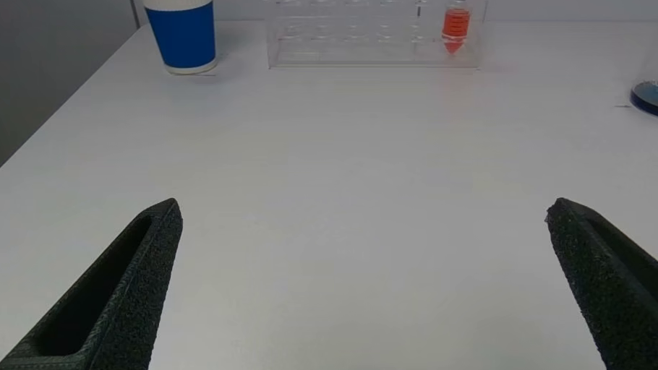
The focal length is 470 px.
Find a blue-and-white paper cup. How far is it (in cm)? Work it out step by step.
Pixel: (178, 1)
Endpoints: (150, 23), (214, 20)
Size in the image = sqrt((214 - 150)^2 + (23 - 20)^2) = 64 px
True size: about 6.6 cm
Depth = focal length * true size / size in the image = 470 * 6.6 / 64 = 48.5 cm
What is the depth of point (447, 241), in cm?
30.9
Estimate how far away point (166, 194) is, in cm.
35.0
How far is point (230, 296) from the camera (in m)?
0.27
